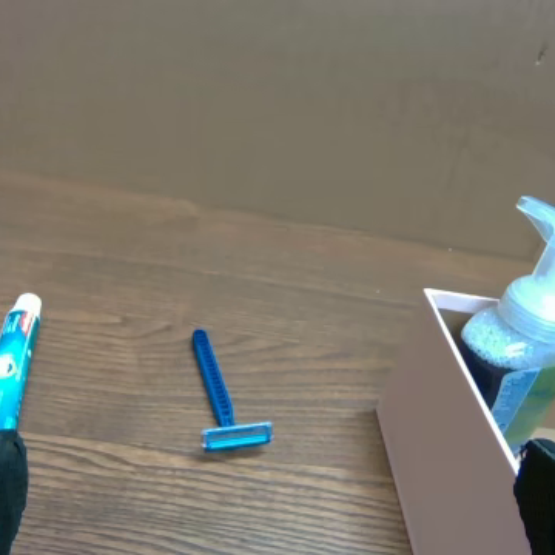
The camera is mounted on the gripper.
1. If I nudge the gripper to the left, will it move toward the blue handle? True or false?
True.
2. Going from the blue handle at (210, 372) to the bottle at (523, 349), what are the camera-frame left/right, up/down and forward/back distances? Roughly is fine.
18 cm to the right / 3 cm up / 8 cm back.
